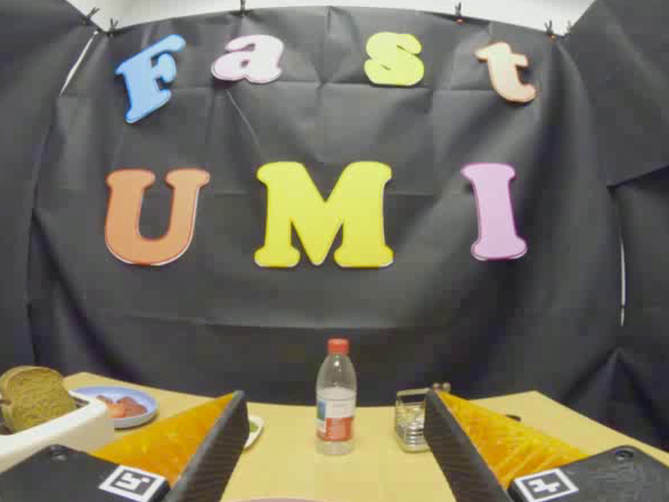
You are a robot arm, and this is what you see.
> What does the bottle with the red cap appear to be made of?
Clear plastic
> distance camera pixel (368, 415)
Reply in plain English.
Measured from the camera, pixel (368, 415) is 688mm away.
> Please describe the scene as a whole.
A light-coloured table stands before a black sheet decorated with large colourful letters. On the table are a clear bottle with a red cap, a metal wire object, a blue plate of food and brown bread in a white holder. Two dark gripper jaws with orange inserts extend into the foreground.
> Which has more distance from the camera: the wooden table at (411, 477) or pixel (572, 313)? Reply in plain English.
From the camera's viewpoint, the farther of pixel (572, 313) and the wooden table at (411, 477) is pixel (572, 313).
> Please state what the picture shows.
The picture shows a gripper with orange fingers in front of a table holding a bottle, food and other items, with colourful letters on a black backdrop behind it.
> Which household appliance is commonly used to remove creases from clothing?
An iron
